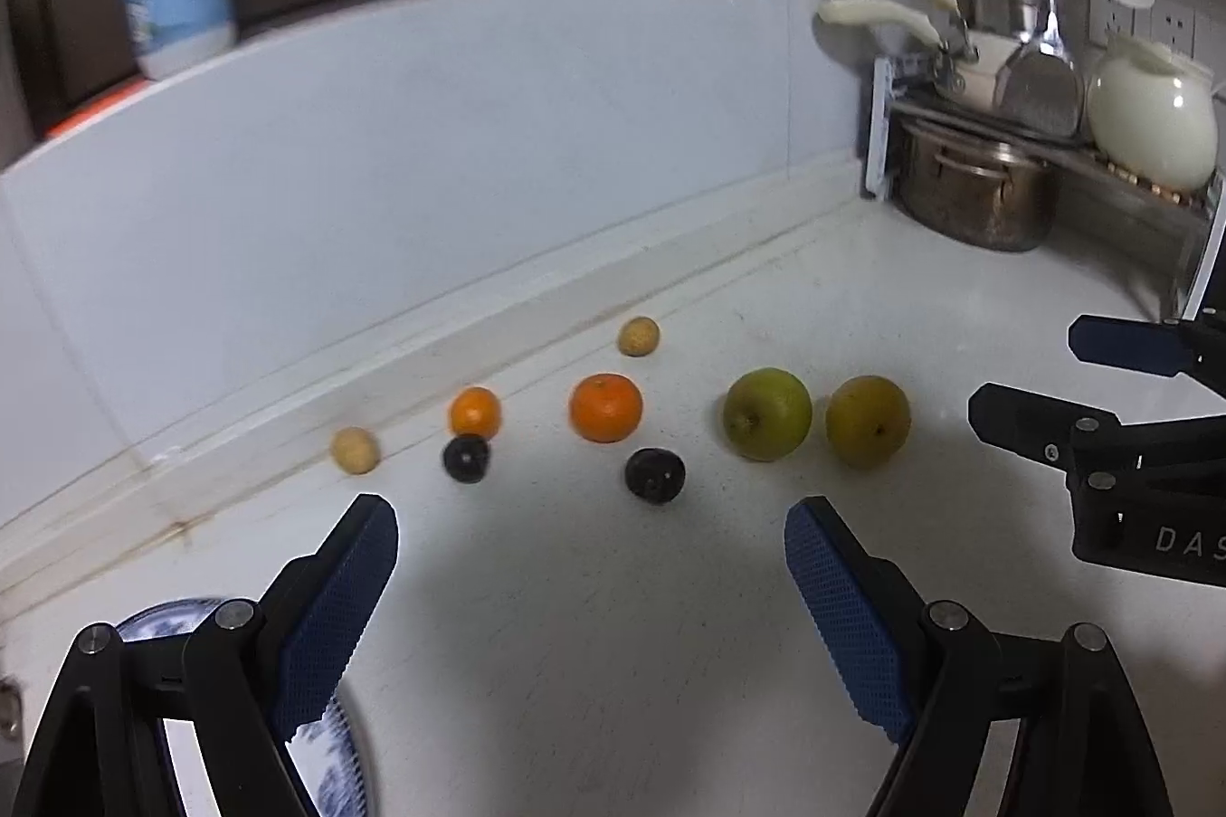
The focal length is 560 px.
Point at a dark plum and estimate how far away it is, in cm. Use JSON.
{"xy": [653, 474], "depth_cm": 26.7}
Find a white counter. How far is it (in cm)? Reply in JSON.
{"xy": [598, 687], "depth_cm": 20.1}
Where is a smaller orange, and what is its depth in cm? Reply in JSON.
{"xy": [477, 413], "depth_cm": 31.3}
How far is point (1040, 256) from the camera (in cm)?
44.6
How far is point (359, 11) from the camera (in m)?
0.24
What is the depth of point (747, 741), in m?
0.17
